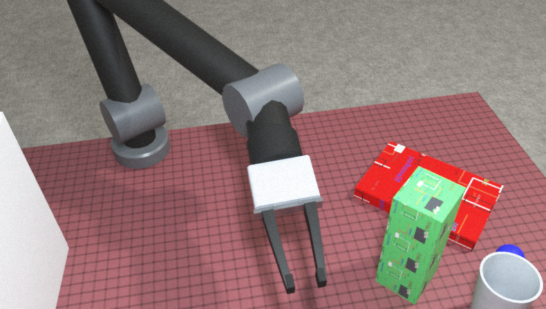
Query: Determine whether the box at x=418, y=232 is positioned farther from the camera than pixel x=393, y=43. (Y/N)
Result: N
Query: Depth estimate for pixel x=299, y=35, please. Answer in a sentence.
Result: Judging by eye, pixel x=299, y=35 is 105.4 in from the camera.
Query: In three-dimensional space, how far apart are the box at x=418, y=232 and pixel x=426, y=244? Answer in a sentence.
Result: From the box at x=418, y=232 to pixel x=426, y=244 it is 0.8 in.
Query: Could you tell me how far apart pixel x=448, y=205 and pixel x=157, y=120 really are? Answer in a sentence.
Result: Pixel x=448, y=205 and pixel x=157, y=120 are 21.2 in apart.
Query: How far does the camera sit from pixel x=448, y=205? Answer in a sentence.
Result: Pixel x=448, y=205 is at a depth of 24.9 in.
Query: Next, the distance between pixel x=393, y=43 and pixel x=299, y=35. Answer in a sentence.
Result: The vector from pixel x=393, y=43 to pixel x=299, y=35 has a length of 19.4 in.
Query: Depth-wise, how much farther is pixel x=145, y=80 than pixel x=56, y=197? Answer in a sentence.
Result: From the camera, pixel x=145, y=80 is more distant than pixel x=56, y=197 by 58.4 in.
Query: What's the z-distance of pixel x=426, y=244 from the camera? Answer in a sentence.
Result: Seen from the camera, pixel x=426, y=244 lies at a depth of 25.7 in.
